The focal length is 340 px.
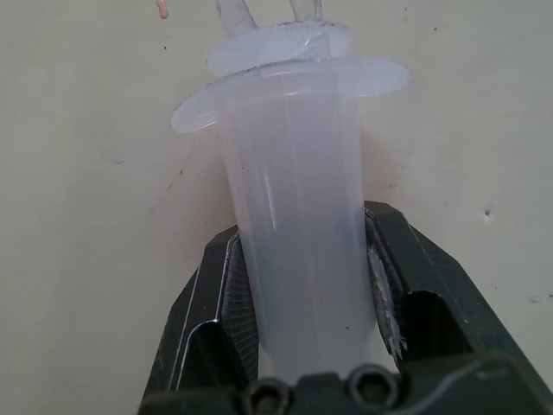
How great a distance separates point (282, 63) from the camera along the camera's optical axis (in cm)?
7.3

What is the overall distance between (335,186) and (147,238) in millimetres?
67

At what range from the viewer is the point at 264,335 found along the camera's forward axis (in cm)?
8.3

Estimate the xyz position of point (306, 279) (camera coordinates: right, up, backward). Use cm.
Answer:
(0.8, -1.7, -7.9)

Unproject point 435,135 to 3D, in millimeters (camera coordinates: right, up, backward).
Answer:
(50, 22, -105)

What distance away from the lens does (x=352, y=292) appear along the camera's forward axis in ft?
0.27

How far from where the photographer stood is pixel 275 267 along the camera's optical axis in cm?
8.0

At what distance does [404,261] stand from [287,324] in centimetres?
3.2

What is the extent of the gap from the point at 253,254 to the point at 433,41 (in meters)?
0.09

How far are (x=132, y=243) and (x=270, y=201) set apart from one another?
5.9 centimetres

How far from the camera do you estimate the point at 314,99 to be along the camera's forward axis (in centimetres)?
7.5

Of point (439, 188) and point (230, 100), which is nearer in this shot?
point (230, 100)

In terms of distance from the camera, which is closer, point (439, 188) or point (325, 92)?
point (325, 92)

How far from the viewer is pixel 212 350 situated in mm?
64

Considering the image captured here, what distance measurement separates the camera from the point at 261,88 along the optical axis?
74 mm

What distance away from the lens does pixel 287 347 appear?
0.08m

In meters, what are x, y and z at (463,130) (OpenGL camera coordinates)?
(0.059, 0.023, -0.105)

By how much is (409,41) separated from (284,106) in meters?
0.06

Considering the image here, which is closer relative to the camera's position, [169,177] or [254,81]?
[254,81]

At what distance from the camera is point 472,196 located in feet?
0.34

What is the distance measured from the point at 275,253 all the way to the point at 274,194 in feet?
0.04
